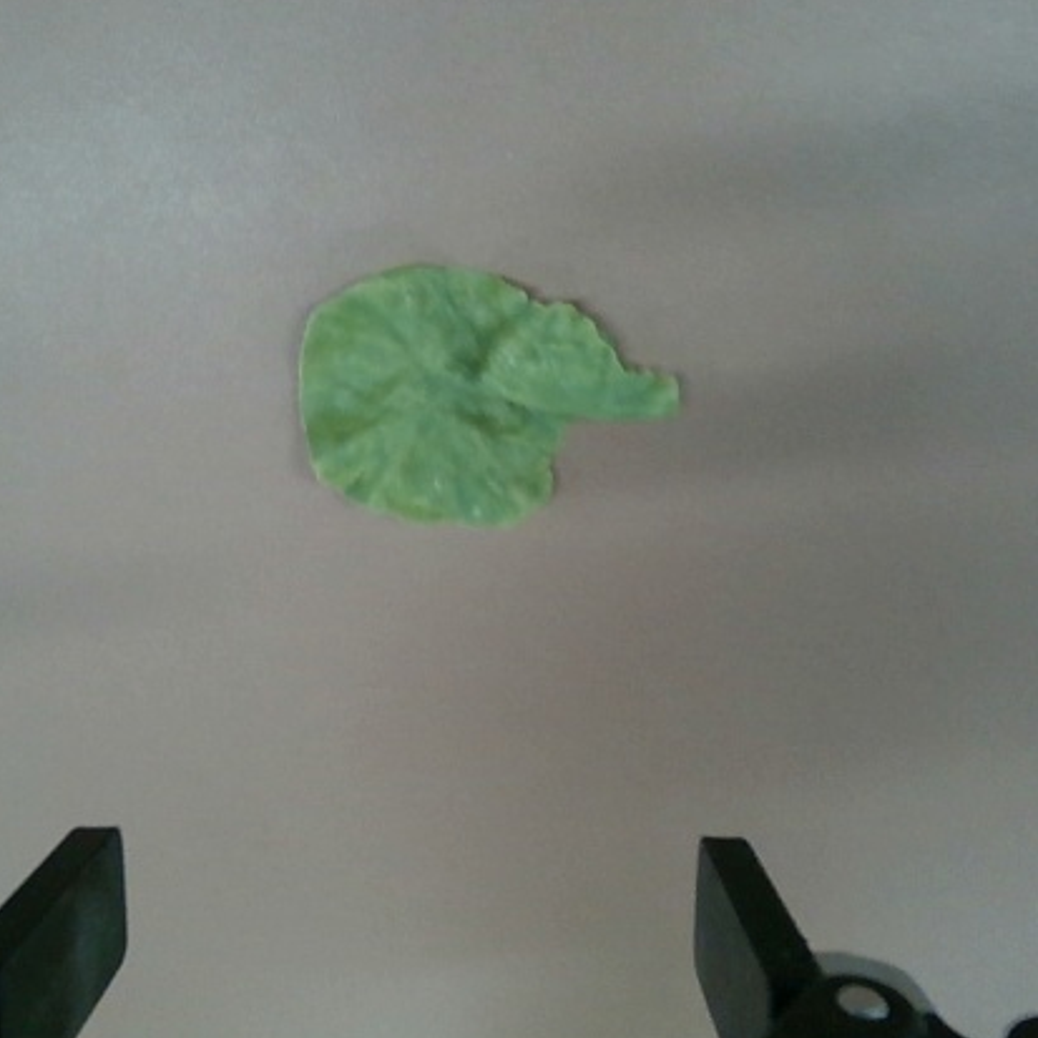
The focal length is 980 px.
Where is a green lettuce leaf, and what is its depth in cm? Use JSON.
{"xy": [446, 380], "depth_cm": 38.3}
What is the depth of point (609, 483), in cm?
40.5
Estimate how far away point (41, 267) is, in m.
0.380
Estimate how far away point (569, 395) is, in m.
0.385
